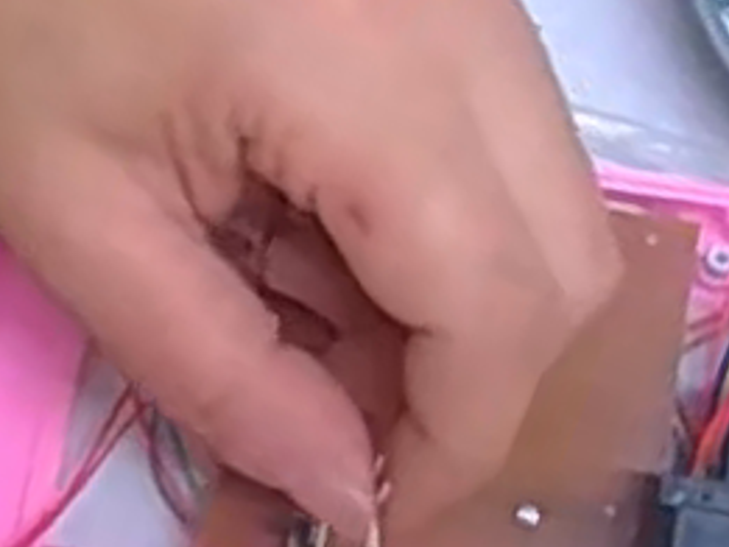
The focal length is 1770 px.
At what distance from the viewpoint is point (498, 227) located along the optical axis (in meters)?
0.230

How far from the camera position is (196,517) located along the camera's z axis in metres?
0.302

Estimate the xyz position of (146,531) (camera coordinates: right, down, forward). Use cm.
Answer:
(-3.7, 4.4, 30.2)

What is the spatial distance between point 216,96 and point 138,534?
99 millimetres

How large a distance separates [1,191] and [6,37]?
0.021 m

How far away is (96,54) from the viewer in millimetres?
235

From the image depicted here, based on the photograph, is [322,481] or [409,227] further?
[322,481]

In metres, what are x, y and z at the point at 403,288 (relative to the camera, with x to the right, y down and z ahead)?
(0.005, 0.002, 0.229)

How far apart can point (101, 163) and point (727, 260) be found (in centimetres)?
11.2

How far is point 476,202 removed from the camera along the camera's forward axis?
22.8 centimetres

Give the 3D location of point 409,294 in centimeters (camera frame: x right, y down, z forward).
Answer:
(0.6, 0.3, 22.9)

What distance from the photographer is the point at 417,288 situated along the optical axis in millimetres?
228

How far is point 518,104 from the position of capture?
0.244m

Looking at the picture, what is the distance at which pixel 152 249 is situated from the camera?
246 millimetres

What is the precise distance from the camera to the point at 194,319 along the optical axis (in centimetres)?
24.7

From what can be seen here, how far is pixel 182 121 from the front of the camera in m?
0.237

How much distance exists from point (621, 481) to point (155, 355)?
0.084 metres

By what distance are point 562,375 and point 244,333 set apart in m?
0.074
